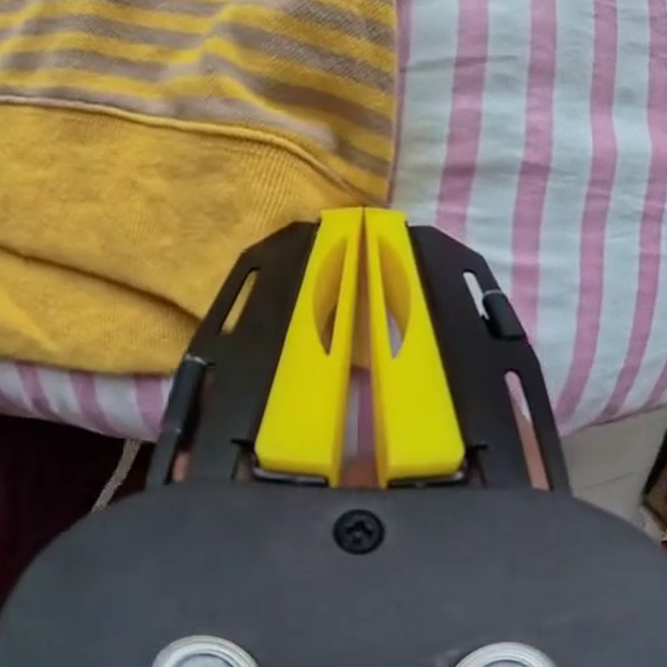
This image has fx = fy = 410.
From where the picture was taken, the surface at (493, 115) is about 14.2 cm away.
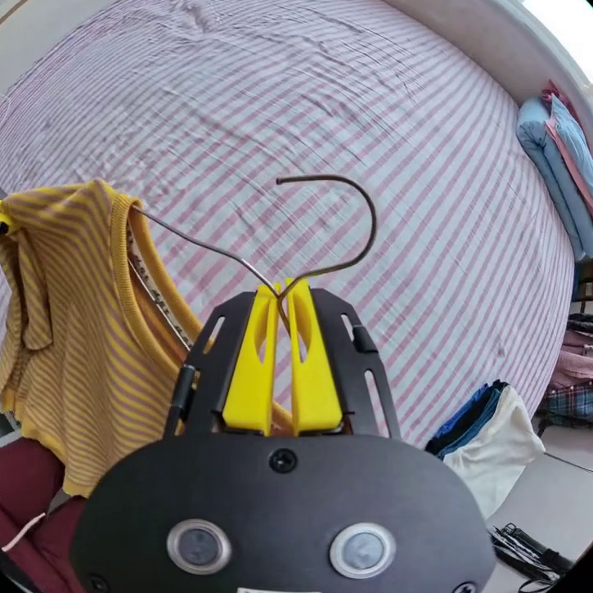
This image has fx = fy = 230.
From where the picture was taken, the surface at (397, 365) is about 35.2 cm away.
